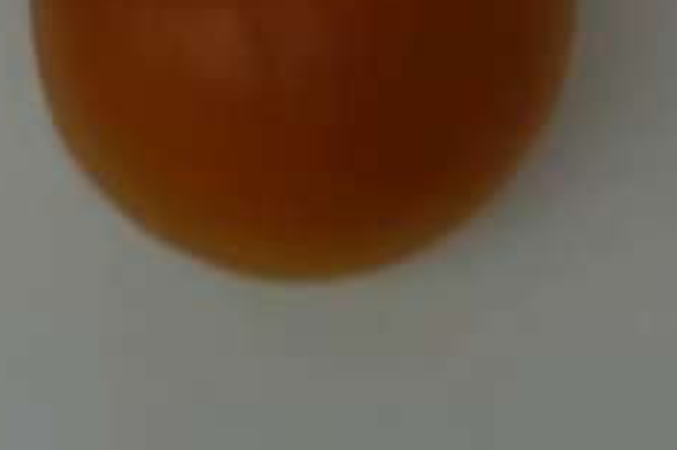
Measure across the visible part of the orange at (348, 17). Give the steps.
Physical size ≈ 6.5 cm
Edge pixels: (30, 17), (573, 17)
Size in pixels = 573 - 30 = 543 px
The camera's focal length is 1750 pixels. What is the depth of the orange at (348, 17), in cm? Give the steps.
Depth = focal length * physical size / size in pixels = 1750 * 6.5 / 543 = 20.9 cm
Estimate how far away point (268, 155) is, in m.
0.198
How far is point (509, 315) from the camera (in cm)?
24.7
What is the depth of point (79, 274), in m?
0.250
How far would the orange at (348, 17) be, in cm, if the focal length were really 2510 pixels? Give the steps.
Depth = focal length * physical size / size in pixels = 2510 * 6.5 / 543 = 30.0 cm
